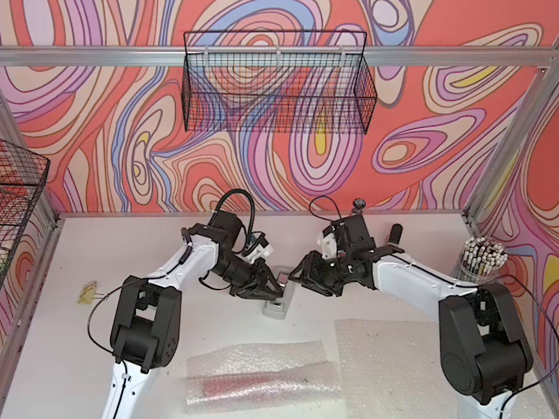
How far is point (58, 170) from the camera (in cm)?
114.7
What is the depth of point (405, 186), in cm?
121.0
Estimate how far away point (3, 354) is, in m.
1.010
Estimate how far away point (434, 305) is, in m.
0.605
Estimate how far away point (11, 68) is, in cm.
94.2
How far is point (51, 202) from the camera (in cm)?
121.3
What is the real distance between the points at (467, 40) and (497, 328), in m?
0.649
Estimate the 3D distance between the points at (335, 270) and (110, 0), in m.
0.680
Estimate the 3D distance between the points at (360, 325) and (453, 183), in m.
0.509
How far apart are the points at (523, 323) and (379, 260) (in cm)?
57.5
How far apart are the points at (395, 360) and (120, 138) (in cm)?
82.2
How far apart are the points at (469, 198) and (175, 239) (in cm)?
87.2
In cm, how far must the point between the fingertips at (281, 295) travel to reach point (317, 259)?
13.6
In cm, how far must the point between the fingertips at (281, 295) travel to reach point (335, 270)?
16.9
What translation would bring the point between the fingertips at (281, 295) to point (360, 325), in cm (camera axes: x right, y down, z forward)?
17.9, 6.7, 0.5
